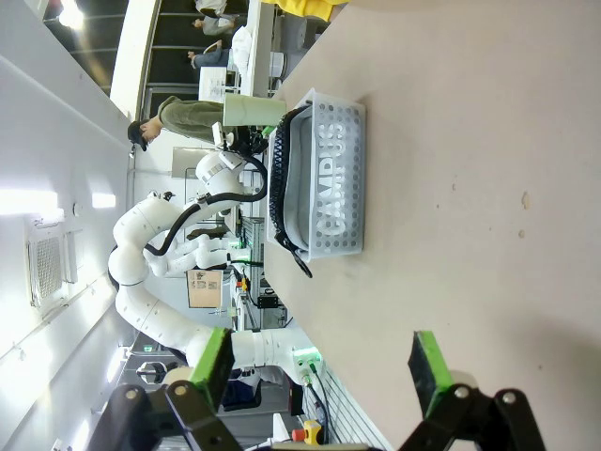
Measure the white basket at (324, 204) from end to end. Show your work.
True span ~ 20.2 cm
Edge pixels: (323, 257), (326, 95)
Apparent span = sqrt((326 - 323)**2 + (257 - 95)**2) = 162 px
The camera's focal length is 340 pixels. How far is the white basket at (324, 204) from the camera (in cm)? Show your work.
Depth = focal length * true span / apparent span = 340 * 20.2 / 162 = 42.4 cm
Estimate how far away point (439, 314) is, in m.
0.281
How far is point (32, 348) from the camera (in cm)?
186.5
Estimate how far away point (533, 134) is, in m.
0.180
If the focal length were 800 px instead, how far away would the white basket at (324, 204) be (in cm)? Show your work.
Depth = focal length * true span / apparent span = 800 * 20.2 / 162 = 99.8 cm
